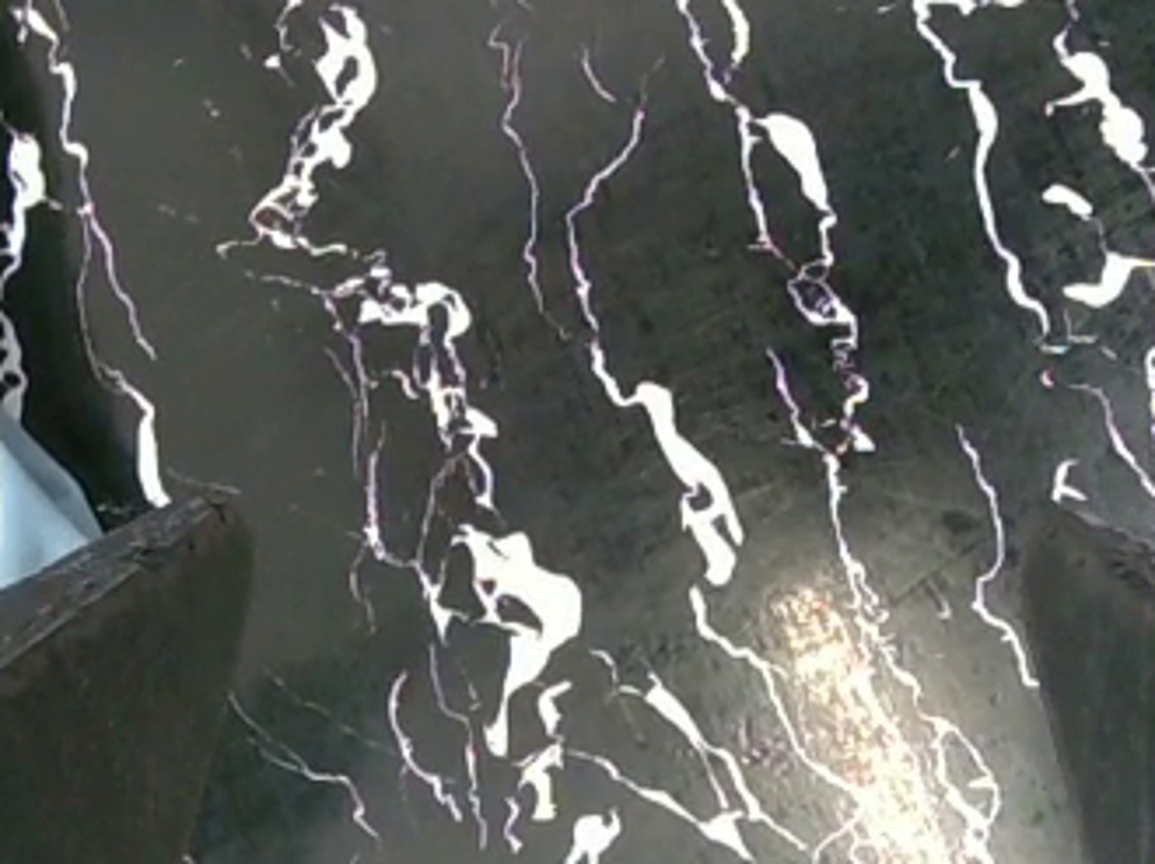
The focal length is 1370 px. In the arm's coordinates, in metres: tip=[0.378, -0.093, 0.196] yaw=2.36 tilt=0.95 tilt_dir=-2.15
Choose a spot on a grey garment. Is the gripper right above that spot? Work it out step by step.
Grey garment: at (43, 519)
Where the gripper would land: (852, 482)
Offset right in the picture ≈ -0.211 m
Offset up in the picture ≈ -0.015 m
Picture right, in the arm's axes = (cos(yaw), sin(yaw)) = (cos(2.36), sin(2.36)) = (-0.710, 0.704)
Picture up, in the arm's axes = (-sin(yaw), cos(yaw)) = (-0.704, -0.710)
Move = offset right * picture right + offset up * picture up = -0.211 * (-0.710, 0.704) + (-0.015) * (-0.704, -0.710) = (0.160, -0.138) m
Goal = tip + move = (0.378, -0.093) + (0.160, -0.138) = (0.538, -0.231) m
Length of the move = sqrt(0.160^2 + (-0.138)^2) = 0.211 m
Lined up (within 0.02 m)? 0.211 >= 0.02, so no
